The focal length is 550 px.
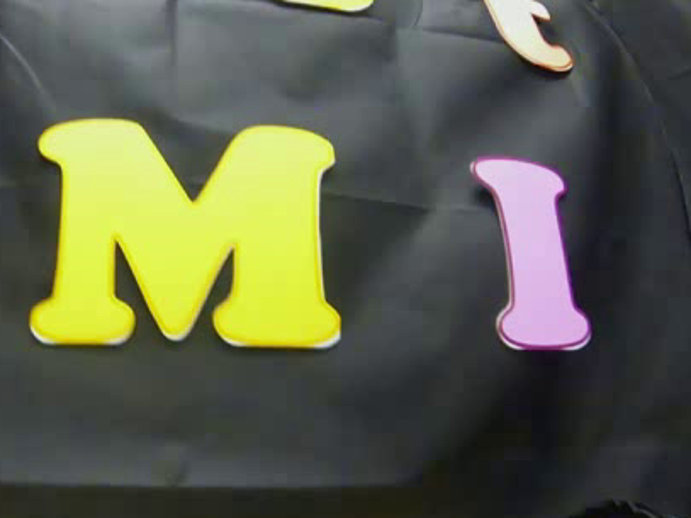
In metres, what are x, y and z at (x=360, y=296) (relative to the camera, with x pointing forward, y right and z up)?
(0.623, 0.017, -0.048)

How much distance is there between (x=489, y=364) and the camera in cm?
64.5

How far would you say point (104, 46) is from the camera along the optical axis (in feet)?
2.04

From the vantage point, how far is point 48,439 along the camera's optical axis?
17.61 inches

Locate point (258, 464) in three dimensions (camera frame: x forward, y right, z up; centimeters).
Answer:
(52.4, -8.5, -24.5)

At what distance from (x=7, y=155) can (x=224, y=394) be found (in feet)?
1.35

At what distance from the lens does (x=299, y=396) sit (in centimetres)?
56.7

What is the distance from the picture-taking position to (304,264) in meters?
0.61

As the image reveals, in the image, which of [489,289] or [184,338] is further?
[489,289]

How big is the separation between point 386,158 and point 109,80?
1.172 feet

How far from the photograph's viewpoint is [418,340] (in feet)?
2.06

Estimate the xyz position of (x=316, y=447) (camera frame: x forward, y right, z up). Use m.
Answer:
(0.556, -0.025, -0.230)

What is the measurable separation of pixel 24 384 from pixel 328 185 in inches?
16.94

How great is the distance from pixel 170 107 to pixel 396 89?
0.31m

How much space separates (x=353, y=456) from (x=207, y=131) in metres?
0.46

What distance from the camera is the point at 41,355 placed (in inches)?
19.02

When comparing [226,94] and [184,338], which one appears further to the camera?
[226,94]

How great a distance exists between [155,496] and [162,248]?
0.996ft

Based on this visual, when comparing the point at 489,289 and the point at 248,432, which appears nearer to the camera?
the point at 248,432

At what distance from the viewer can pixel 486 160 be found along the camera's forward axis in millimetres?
737

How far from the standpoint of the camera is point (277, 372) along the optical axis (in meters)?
0.57
